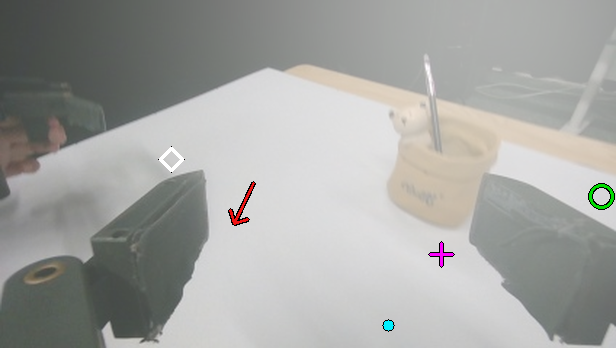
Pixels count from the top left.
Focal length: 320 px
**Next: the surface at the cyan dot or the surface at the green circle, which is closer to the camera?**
The surface at the cyan dot

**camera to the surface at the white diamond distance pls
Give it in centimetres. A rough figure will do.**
42 cm

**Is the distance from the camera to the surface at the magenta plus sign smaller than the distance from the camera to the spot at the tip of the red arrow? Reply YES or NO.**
YES

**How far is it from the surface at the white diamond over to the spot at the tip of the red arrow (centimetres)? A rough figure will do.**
17 cm

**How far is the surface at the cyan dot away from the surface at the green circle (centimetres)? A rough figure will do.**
25 cm

